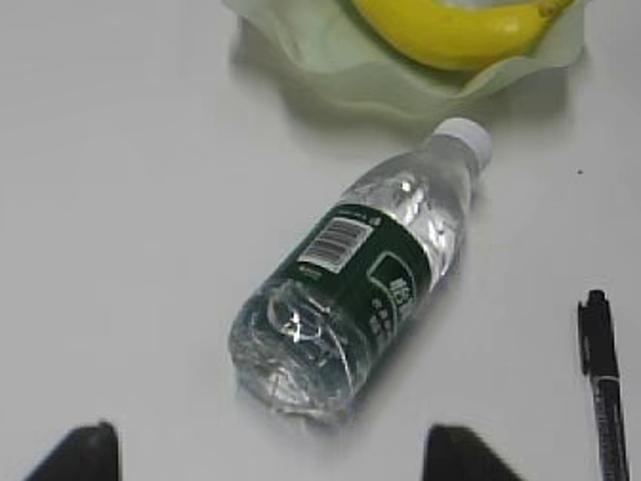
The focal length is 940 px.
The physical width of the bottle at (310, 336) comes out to 5.6 cm.
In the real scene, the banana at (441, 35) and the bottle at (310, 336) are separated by 24.0 cm, point to point.
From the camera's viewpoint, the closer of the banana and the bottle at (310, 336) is the bottle.
